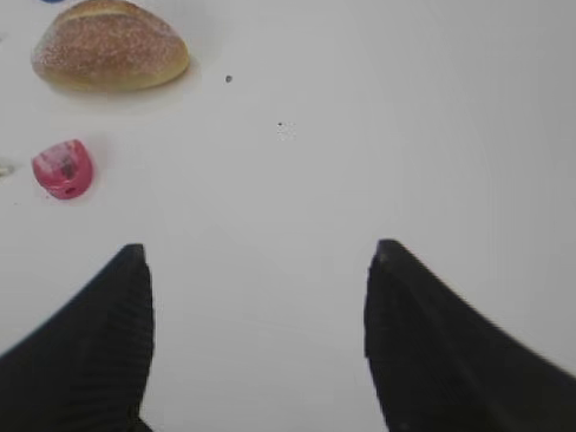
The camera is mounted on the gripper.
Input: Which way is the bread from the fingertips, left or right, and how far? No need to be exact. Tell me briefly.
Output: My estimate is 10 centimeters to the left.
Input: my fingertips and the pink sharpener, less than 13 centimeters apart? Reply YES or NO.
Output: NO
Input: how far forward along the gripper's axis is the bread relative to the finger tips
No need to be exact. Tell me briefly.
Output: 30 centimeters more.
